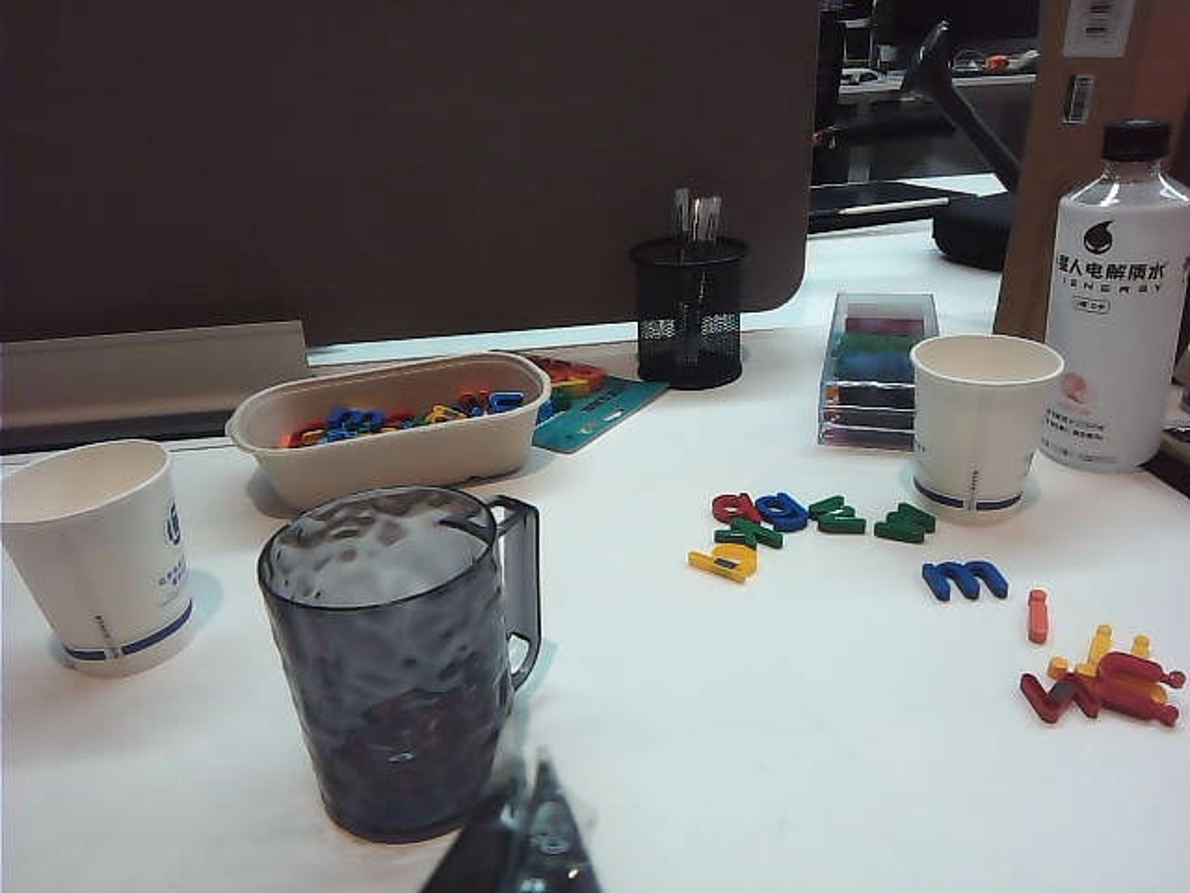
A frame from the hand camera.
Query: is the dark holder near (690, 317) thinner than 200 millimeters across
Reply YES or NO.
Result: YES
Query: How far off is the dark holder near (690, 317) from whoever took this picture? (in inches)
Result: 24.8
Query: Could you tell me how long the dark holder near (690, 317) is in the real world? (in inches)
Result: 4.3
